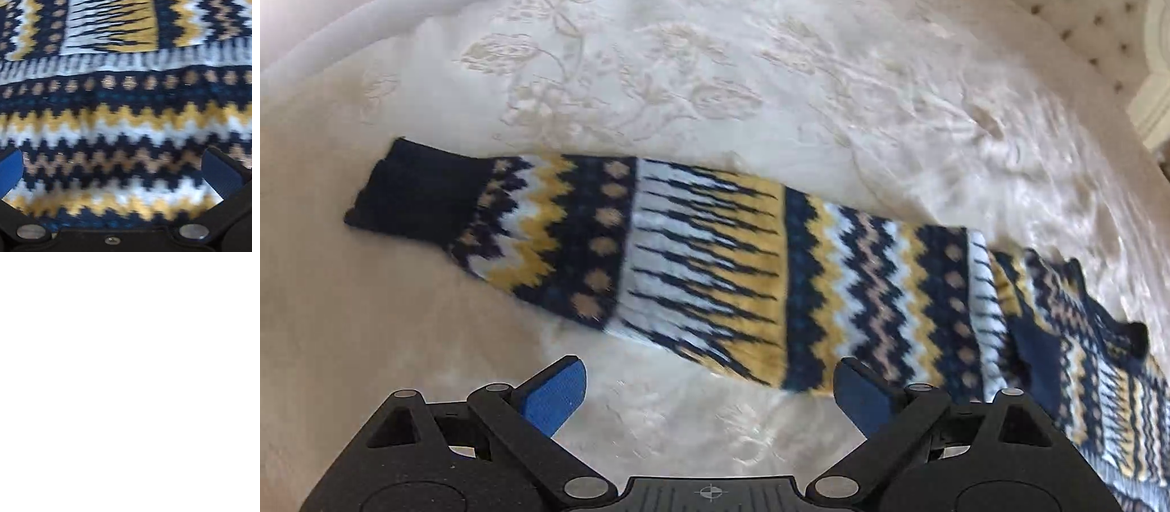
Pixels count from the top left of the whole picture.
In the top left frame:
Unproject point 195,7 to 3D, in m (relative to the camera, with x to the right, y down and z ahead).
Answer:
(0.065, -0.106, 0.227)

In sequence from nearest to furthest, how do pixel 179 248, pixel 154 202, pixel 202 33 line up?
1. pixel 179 248
2. pixel 154 202
3. pixel 202 33

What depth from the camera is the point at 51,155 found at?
0.687 feet

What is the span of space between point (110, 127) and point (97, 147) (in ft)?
0.06

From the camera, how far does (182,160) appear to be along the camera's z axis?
18.7 cm

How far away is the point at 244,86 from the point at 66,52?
0.15 metres

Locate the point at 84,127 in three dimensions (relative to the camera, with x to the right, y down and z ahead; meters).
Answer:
(-0.032, 0.002, 0.211)

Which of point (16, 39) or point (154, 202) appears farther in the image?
point (16, 39)

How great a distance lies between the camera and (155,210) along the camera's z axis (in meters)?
0.18

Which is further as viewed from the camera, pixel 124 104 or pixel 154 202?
pixel 124 104

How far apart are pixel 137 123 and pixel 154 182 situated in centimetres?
4.6

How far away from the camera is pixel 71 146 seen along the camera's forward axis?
0.685ft

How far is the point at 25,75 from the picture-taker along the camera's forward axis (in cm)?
24.0

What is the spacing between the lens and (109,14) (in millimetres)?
242

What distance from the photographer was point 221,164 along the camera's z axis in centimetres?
10.8

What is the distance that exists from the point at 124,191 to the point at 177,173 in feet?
0.12

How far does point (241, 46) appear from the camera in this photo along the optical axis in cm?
20.7

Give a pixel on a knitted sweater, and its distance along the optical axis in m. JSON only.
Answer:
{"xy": [147, 81], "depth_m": 0.216}
